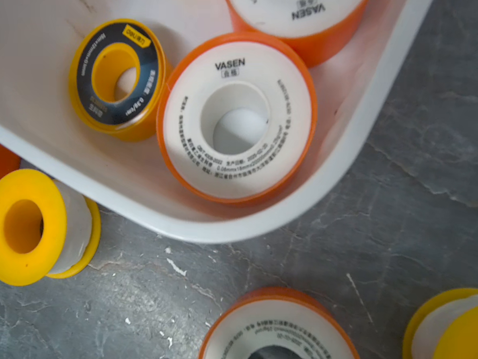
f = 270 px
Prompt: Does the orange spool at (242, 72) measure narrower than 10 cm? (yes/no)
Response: yes

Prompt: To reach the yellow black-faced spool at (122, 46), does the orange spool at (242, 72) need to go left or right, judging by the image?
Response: left

